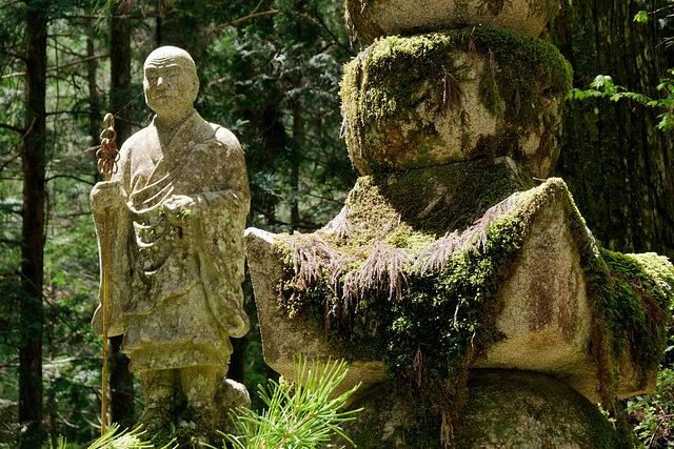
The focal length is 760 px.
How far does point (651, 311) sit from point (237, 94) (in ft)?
30.7

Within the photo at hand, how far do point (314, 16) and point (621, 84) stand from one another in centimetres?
608

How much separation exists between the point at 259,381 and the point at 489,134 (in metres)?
11.1

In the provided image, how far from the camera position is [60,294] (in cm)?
1722

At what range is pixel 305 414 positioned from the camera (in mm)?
2178

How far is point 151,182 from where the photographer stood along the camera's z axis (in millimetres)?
5227

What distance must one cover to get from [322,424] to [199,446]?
3.01m

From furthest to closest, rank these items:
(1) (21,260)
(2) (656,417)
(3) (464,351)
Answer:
(1) (21,260), (2) (656,417), (3) (464,351)

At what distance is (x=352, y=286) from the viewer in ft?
13.4

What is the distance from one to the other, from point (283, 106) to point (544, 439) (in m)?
9.02

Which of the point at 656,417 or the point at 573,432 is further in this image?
the point at 656,417

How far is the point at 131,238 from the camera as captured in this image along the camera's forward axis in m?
5.17

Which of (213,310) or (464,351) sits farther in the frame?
(213,310)

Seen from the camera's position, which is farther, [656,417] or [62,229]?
[62,229]

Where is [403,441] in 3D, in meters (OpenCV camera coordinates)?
(0.35, 1.14, 3.98)

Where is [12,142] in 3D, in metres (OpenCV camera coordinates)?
(-5.69, -1.44, 13.28)

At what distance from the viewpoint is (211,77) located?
42.1ft

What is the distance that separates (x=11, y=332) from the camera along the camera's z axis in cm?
1006

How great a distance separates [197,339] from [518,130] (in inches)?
96.2

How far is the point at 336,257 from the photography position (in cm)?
430

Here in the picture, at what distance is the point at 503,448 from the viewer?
3.87 m

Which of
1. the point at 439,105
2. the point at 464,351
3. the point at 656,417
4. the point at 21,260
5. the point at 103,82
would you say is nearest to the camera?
the point at 464,351

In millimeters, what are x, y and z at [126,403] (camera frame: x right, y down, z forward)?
(-3133, 2669, 11305)
